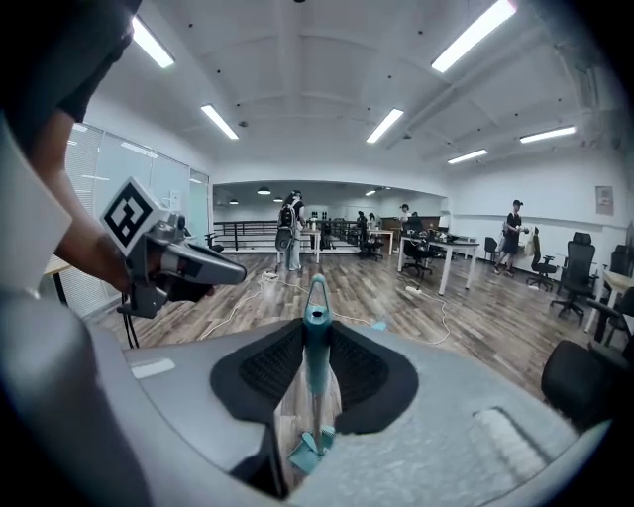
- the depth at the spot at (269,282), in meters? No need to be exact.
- approx. 2.27 m
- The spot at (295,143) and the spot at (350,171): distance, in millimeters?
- approx. 1735 mm
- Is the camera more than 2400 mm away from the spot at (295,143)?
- yep
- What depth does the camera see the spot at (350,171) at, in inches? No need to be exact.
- approx. 155 in
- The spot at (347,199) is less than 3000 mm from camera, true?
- nope
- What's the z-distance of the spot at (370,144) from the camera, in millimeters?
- approx. 3769 mm
